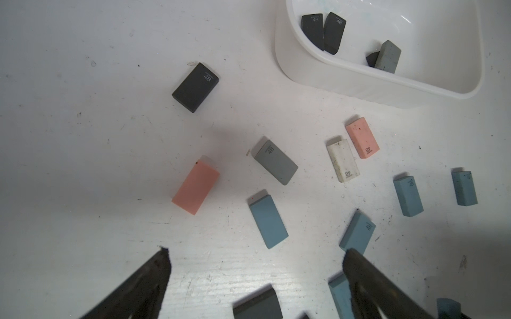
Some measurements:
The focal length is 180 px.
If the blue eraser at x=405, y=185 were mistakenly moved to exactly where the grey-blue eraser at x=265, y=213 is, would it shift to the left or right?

Left.

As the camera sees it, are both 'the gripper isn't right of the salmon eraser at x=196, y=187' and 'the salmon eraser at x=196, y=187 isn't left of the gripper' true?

No.

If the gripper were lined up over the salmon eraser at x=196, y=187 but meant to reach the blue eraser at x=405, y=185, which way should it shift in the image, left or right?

Right.

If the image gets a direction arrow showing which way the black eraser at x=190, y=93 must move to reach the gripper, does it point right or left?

Right.

